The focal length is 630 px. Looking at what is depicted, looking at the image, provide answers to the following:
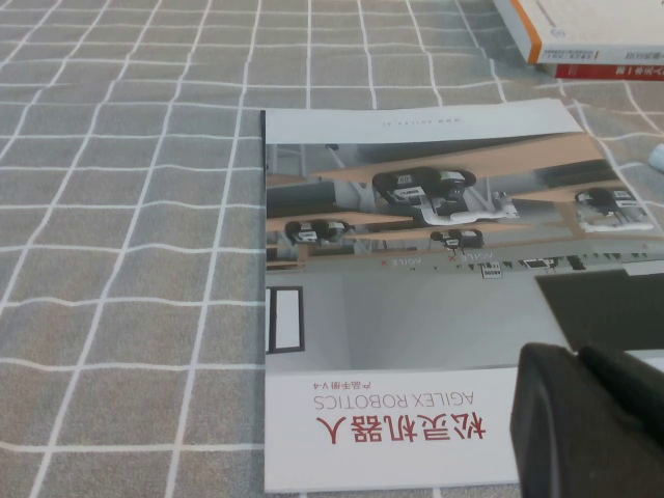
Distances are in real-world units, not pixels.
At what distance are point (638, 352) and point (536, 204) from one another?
0.350ft

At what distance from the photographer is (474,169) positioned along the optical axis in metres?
0.37

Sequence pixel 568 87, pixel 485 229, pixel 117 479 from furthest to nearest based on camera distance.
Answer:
1. pixel 568 87
2. pixel 485 229
3. pixel 117 479

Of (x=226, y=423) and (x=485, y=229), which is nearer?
(x=226, y=423)

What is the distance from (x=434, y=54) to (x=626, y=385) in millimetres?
436

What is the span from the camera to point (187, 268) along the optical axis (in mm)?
322

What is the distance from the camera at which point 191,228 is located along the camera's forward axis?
34.6 cm

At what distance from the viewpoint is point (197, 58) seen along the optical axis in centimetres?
50.1

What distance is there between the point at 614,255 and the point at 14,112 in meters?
0.40

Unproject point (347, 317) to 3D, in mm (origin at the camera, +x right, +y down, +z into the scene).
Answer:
(6, 28, 284)

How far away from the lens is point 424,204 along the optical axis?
1.137ft

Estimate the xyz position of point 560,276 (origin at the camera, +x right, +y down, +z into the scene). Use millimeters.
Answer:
(107, 10, 299)

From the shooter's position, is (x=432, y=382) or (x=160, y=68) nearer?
(x=432, y=382)

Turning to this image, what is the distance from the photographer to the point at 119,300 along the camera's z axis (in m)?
0.31

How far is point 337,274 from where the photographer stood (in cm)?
30.7

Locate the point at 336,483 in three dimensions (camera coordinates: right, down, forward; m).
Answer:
(0.001, 0.082, 0.226)

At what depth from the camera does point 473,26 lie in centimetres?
52.9

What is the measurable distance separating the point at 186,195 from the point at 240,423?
0.16 metres

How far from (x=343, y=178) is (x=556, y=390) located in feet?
0.92

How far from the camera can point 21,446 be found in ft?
0.82

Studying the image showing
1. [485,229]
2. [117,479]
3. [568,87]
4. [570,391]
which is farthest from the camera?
[568,87]

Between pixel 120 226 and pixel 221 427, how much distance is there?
0.490 ft

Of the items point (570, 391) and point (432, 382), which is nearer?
point (570, 391)
